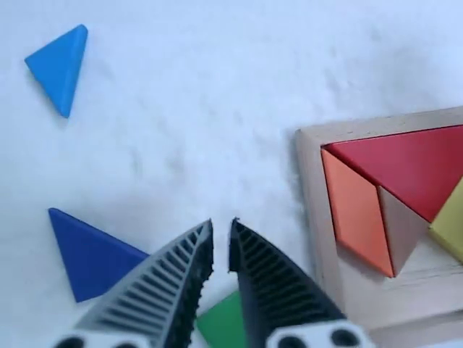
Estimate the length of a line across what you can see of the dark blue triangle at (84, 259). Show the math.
True size ≈ 3.0 cm
Edges: (71, 288), (99, 230)
Size in the image = √((99 − 71)² + (288 − 230)²) = 64 px
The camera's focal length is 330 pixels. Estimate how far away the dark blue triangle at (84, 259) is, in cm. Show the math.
Distance = focal length × true size ÷ size in the image = 330 × 3.0 ÷ 64 = 15.5 cm
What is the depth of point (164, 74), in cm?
17.3
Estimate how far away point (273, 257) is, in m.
0.103
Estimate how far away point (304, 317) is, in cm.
8.1
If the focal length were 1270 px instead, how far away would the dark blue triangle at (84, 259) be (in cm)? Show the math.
Distance = focal length × true size ÷ size in the image = 1270 × 3.0 ÷ 64 = 59.5 cm
